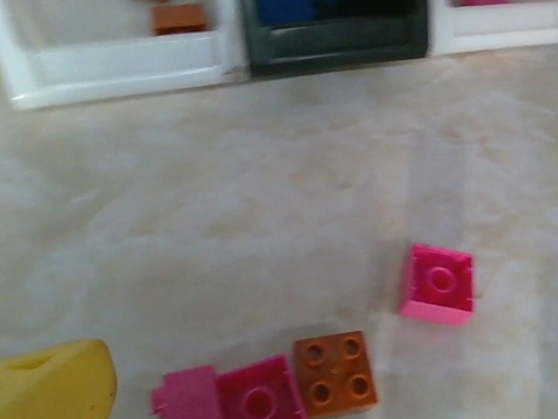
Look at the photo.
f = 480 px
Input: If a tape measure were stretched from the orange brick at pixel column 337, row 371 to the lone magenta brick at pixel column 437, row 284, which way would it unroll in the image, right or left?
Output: right
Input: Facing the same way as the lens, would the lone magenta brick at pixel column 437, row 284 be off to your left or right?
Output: right
